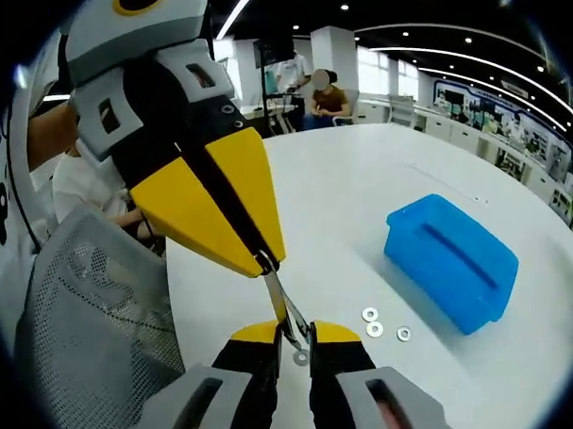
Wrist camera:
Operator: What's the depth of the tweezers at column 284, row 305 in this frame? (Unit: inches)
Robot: About 3.2 in from the camera.
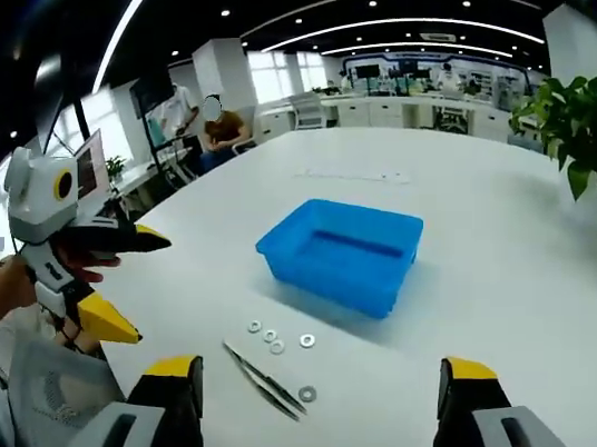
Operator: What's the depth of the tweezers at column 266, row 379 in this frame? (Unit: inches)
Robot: About 7.2 in from the camera.
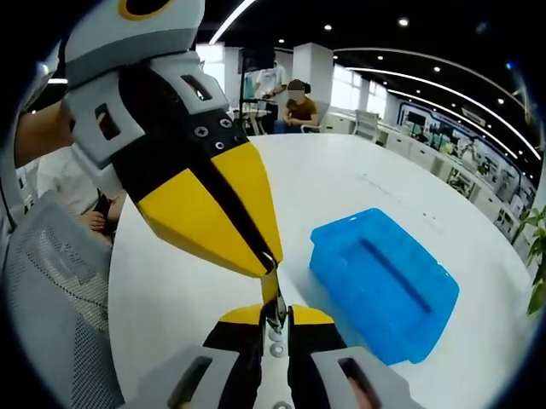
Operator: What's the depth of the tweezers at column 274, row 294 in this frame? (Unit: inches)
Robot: About 3.2 in from the camera.
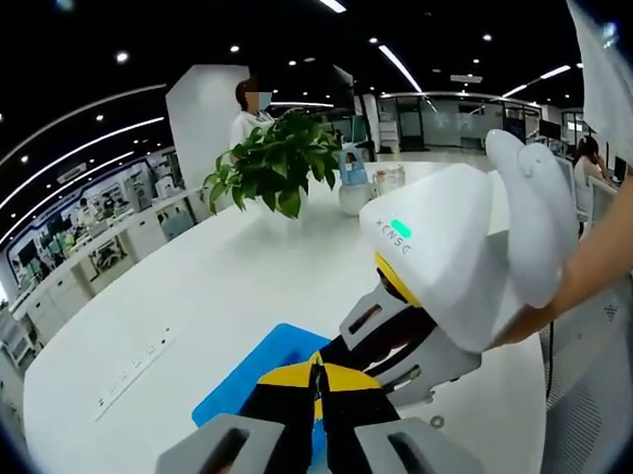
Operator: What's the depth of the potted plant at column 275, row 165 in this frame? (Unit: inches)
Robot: About 18.2 in from the camera.
